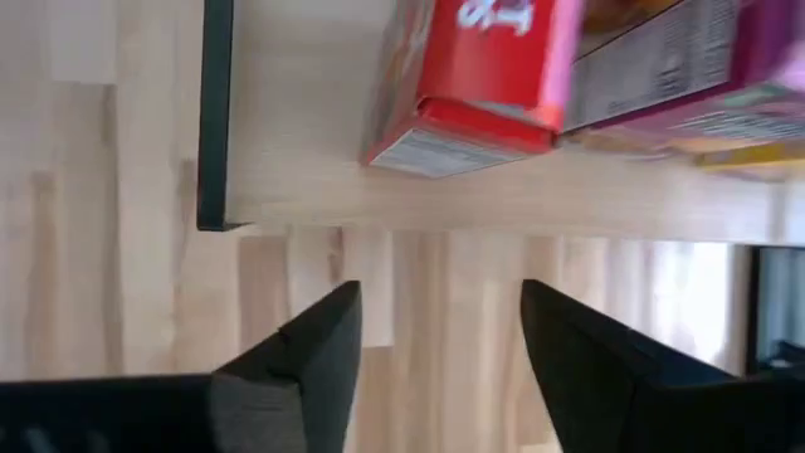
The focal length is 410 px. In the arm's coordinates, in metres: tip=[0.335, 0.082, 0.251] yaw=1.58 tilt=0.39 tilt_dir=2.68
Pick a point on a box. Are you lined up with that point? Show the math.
Box: pixel (507, 38)
Going straight down, the gripper lands at: (366, 244)
Offset right in the picture ≈ 0.011 m
Offset up in the picture ≈ 0.064 m
Picture right, in the arm's axes = (cos(yaw), sin(yaw)) = (cos(1.58), sin(1.58)) = (-0.009, 1.000)
Picture up, in the arm's axes = (-sin(yaw), cos(yaw)) = (-1.000, -0.009)
Move = offset right × picture right + offset up × picture up = 0.011 × (-0.009, 1.000) + 0.064 × (-1.000, -0.009) = (-0.064, 0.010) m
New position = tip + move = (0.335, 0.082) + (-0.064, 0.010) = (0.271, 0.092) m
Distance to move = √((-0.064)² + 0.010²) = 0.065 m
Lined up (within 0.02 m)? 0.065 ≥ 0.02, so no
